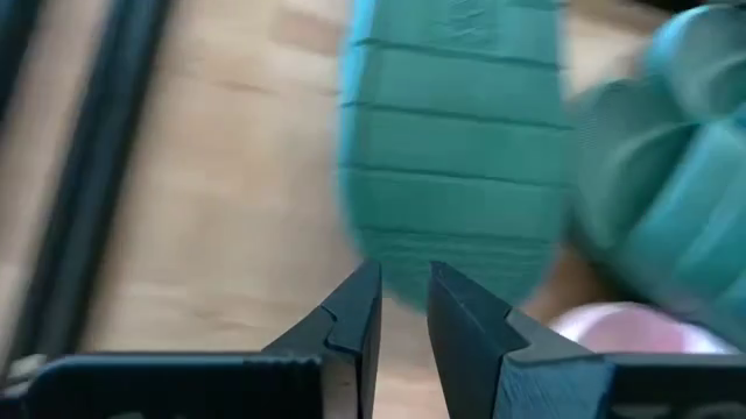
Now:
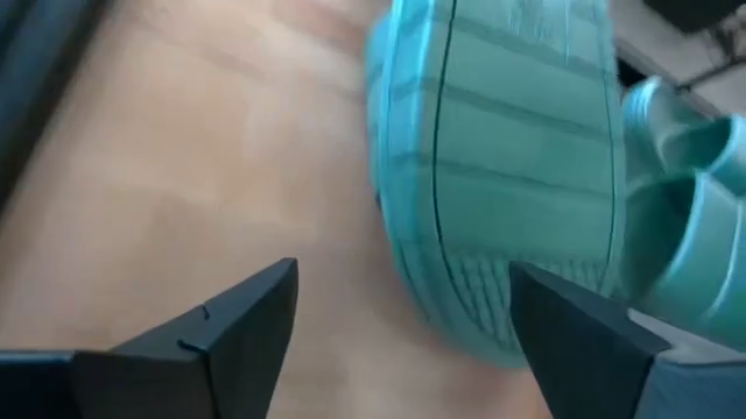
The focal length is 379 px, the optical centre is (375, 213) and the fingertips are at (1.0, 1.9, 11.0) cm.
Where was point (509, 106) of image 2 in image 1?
[437, 111]
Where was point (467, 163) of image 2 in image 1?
[395, 166]
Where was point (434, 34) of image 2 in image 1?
[364, 61]
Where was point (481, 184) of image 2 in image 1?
[412, 176]
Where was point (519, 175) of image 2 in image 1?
[447, 170]
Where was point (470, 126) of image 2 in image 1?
[399, 133]
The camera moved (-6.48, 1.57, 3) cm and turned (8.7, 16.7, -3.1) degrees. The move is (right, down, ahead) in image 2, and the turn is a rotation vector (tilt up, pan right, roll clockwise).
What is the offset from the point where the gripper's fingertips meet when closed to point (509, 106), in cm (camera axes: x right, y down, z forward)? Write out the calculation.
Match in image 1: (437, 111)
Lens distortion: small
With the camera's turn undone = (437, 111) rotated by (-8.7, -16.7, 3.1) degrees = (329, 172)
Shift in x = 329 - 509 = -180 px
Pixels from centre = 329 - 375 = -46 px
Depth = (focal length · move right - pixels from centre · move ahead) / shift = (379 · (-6.48) - (-46) · 3) / (-180) = (-2455.92 - (-138)) / (-180) = -2317.92 / (-180) = 12.9 cm
Right of the camera = (x - centre x) · depth / focal length = (509 - 375) · 12.9 / 379 = 4.6 cm
Down from the camera = (y - centre y) · depth / focal length = (106 - 213) · 12.9 / 379 = -3.6 cm
From the fingertips = (right, down, depth) - fingertips = (4.6, -3.6, 12.9) - (1.0, 1.9, 11.0) = (3.6, -5.5, 1.9) cm
Between the fingers? no
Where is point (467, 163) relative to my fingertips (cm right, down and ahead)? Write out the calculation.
Match in image 1: (395, 166)
Lens distortion: small
With the camera's turn undone = (395, 166) rotated by (-8.7, -16.7, 3.1) degrees = (284, 222)
Shift in x = 284 - 467 = -183 px
Pixels from centre = 284 - 375 = -91 px
Depth = (focal length · move right - pixels from centre · move ahead) / shift = (379 · (-6.48) - (-91) · 3) / (-183) = (-2455.92 - (-273)) / (-183) = -2182.92 / (-183) = 11.9 cm
Right of the camera = (x - centre x) · depth / focal length = (467 - 375) · 11.9 / 379 = 2.9 cm
Down from the camera = (y - centre y) · depth / focal length = (163 - 213) · 11.9 / 379 = -1.6 cm
From the fingertips = (right, down, depth) - fingertips = (2.9, -1.6, 11.9) - (1.0, 1.9, 11.0) = (1.9, -3.5, 0.9) cm
Between the fingers? no
